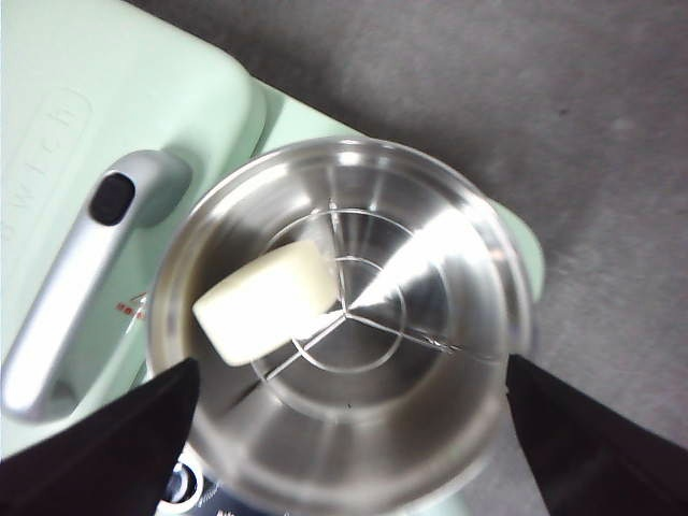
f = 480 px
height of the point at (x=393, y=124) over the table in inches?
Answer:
0.0 inches
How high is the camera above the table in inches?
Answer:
13.1 inches
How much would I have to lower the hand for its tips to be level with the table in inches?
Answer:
8.3 inches
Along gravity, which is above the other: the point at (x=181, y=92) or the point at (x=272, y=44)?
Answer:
the point at (x=181, y=92)
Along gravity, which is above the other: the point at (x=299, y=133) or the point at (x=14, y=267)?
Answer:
the point at (x=14, y=267)
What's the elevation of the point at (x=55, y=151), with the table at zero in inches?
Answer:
3.6 inches
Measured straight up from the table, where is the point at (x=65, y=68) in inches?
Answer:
3.6 inches
